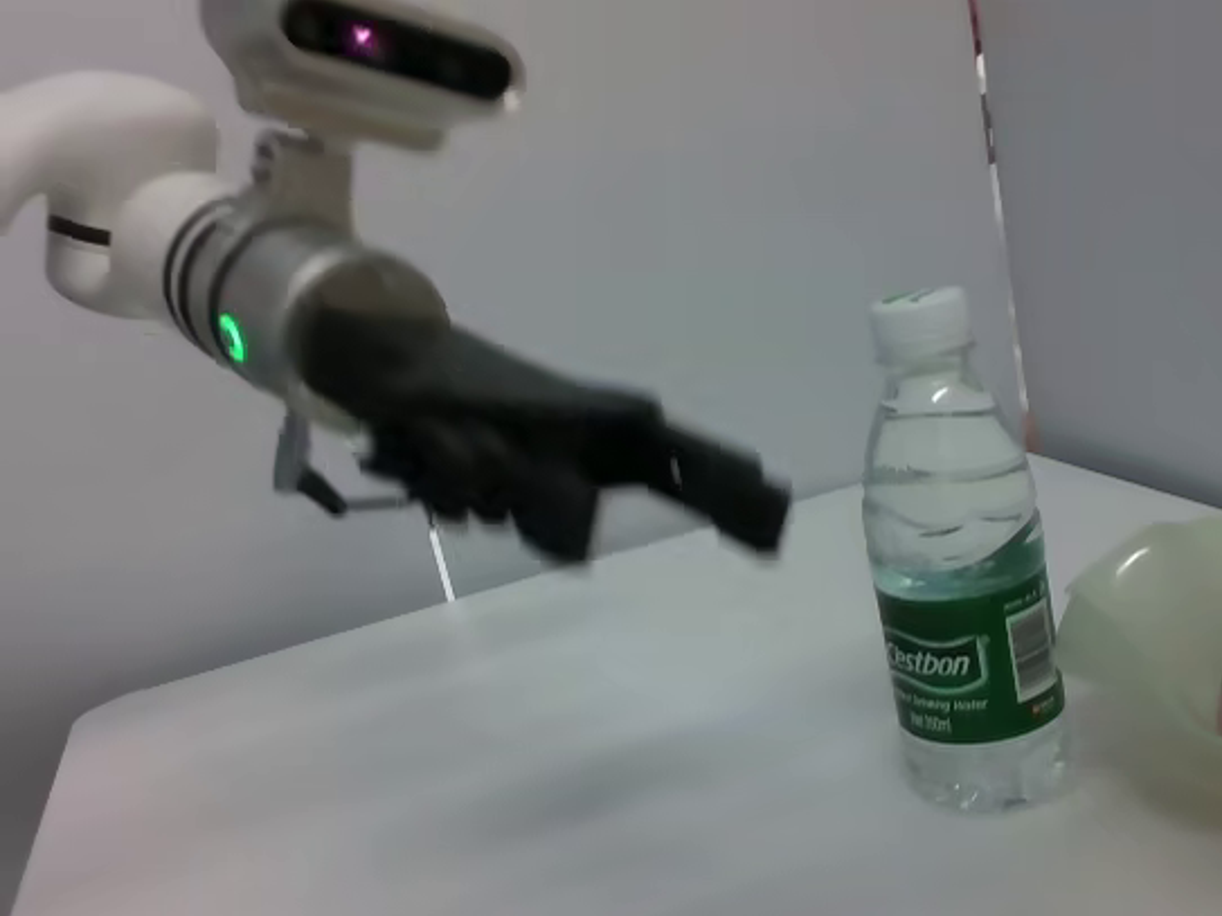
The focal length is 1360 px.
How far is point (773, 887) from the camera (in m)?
0.461
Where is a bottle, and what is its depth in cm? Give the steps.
Location: (962, 581)
Edges: (913, 295), (999, 810)
Size in pixels = sqrt((999 - 913)**2 + (810 - 295)**2) = 522 px
Actual size ~ 17.8 cm
Distance from the camera = focal length * actual size / size in pixels = 1360 * 17.8 / 522 = 46.4 cm
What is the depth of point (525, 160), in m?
0.804
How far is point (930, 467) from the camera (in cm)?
44.6
